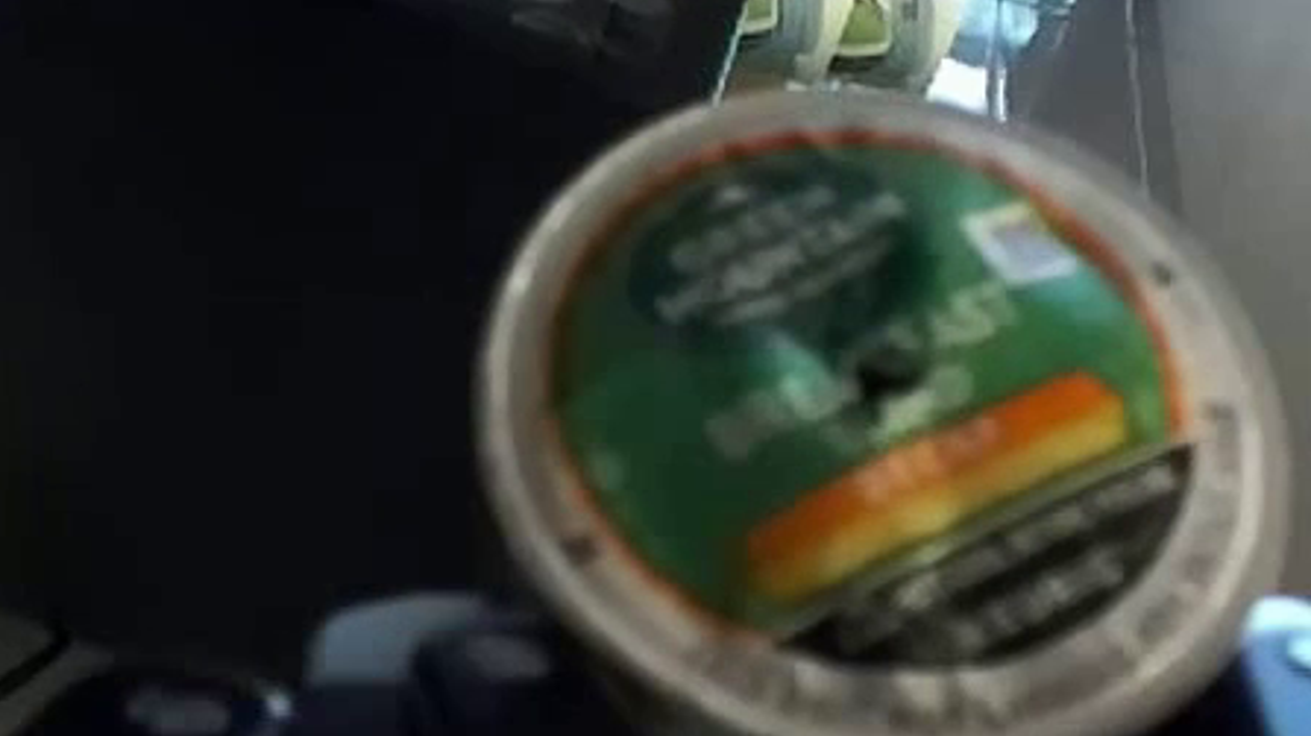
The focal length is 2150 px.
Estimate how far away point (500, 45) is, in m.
0.50
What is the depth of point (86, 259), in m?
0.55
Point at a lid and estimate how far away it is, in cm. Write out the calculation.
Pixel: (875, 394)
Endpoints: (604, 160), (1162, 718)
Size in pixels = sqrt((1162 - 604)^2 + (718 - 160)^2) = 789 px
Actual size ≈ 4.9 cm
Depth = focal length * actual size / size in pixels = 2150 * 4.9 / 789 = 13.4 cm
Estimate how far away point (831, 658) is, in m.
0.12
